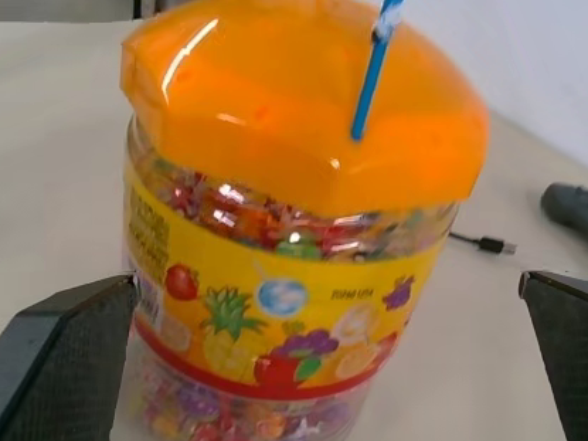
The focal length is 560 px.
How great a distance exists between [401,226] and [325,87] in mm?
50

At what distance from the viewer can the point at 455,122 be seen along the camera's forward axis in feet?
0.563

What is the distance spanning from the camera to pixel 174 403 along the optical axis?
0.228 m

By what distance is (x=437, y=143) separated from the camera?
0.165 metres

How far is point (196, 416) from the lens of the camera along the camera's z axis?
22.7 centimetres

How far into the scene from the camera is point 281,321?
0.185 meters

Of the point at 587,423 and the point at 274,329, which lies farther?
the point at 274,329

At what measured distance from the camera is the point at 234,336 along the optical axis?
0.629ft

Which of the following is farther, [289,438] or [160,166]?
[289,438]

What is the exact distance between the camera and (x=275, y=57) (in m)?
0.164

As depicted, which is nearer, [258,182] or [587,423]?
[587,423]

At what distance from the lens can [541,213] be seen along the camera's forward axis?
53.4cm

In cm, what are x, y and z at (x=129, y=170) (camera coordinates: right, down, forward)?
(-5.7, -1.7, 19.5)

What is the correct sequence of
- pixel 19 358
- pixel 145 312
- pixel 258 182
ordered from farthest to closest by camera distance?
1. pixel 145 312
2. pixel 258 182
3. pixel 19 358

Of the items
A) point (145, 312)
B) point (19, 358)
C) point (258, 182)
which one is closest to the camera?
point (19, 358)

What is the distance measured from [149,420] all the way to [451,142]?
0.179 metres

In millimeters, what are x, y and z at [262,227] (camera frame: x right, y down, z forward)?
(-9, 2, 167)

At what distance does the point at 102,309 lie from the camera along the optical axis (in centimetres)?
8.7

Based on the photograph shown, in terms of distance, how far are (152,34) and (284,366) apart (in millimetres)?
121

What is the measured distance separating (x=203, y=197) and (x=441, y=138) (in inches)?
2.89

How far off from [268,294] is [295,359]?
0.033m

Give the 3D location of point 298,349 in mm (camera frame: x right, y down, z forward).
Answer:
(2, 45, 193)
